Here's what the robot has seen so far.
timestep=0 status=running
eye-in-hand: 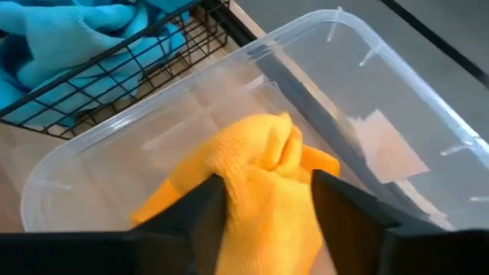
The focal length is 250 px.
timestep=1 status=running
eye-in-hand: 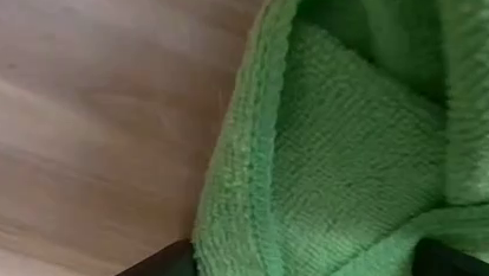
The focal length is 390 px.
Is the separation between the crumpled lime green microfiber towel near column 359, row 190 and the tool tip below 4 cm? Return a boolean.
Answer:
True
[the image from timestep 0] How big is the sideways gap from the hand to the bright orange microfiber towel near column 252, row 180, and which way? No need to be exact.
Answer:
Left 1 cm.
